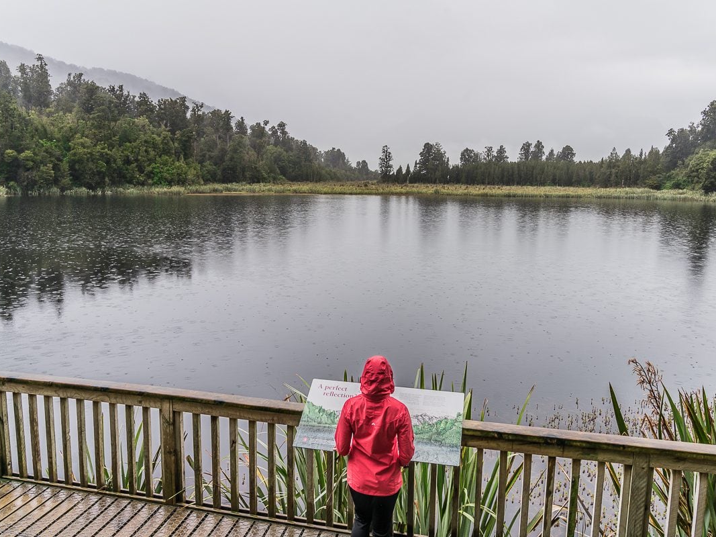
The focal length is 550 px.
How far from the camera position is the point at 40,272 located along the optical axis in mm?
16556

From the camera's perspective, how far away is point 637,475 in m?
2.53

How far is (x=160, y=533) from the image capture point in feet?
9.99

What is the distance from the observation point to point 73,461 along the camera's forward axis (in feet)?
20.9

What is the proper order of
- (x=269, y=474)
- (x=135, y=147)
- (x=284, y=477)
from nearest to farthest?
(x=269, y=474) → (x=284, y=477) → (x=135, y=147)

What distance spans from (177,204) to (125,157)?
26.6 m

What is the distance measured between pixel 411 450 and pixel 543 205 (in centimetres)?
5407

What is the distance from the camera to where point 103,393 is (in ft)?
10.5

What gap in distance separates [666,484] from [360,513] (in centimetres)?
204

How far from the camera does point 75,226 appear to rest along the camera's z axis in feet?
90.9

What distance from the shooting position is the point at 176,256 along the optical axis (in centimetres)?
2004

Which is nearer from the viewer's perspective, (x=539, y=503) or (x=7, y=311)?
(x=539, y=503)

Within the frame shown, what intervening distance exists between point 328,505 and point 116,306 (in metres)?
11.5

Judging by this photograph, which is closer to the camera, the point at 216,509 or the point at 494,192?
the point at 216,509

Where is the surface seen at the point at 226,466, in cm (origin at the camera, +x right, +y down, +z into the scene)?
(-143, 215, 604)

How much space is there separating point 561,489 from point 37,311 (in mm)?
11576

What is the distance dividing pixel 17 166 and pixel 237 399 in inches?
2477

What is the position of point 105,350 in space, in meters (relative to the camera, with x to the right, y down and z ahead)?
(-4.58, 1.48, 10.08)

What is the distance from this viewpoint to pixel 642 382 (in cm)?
430

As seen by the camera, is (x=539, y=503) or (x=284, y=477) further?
(x=539, y=503)

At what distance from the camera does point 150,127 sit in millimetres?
78373

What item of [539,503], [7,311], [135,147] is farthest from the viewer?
[135,147]

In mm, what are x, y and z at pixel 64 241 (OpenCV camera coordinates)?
(-11898, -1103, 22519)
